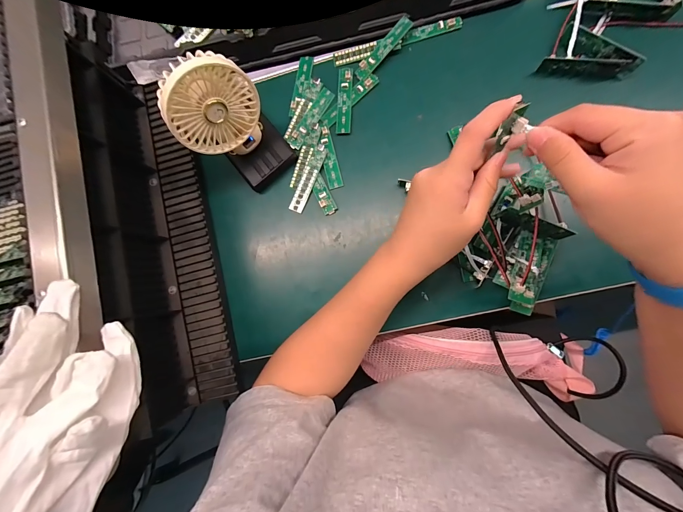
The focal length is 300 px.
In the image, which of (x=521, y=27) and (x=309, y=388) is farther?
(x=521, y=27)

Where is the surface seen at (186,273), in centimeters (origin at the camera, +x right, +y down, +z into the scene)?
(-18.4, 2.1, 35.2)

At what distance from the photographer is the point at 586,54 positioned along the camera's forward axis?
12.91 inches

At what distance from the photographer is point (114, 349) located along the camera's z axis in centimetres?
20.1

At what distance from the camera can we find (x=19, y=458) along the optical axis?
0.17 metres

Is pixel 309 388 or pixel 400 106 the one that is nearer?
pixel 309 388

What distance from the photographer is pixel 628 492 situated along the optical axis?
19.0cm

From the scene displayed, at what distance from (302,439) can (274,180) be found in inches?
11.11

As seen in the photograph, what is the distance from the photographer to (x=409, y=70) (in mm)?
366

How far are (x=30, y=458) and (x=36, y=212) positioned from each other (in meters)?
0.16

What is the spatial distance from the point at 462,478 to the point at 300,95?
1.368 ft

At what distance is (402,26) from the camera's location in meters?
0.35

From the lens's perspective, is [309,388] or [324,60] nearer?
[309,388]

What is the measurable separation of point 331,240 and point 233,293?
0.467 ft

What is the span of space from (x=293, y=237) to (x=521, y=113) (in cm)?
25.5

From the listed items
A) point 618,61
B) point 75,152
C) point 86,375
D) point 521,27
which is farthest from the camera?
point 521,27

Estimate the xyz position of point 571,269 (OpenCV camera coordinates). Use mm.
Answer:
(245, 15, 316)

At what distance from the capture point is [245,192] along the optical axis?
382 mm

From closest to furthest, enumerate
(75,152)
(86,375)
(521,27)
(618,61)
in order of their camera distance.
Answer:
1. (86,375)
2. (75,152)
3. (618,61)
4. (521,27)

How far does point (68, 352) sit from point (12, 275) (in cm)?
9.7

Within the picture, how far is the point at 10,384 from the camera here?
0.17 m

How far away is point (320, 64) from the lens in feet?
1.25

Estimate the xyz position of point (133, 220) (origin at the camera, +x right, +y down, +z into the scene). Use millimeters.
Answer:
(-221, -38, 315)
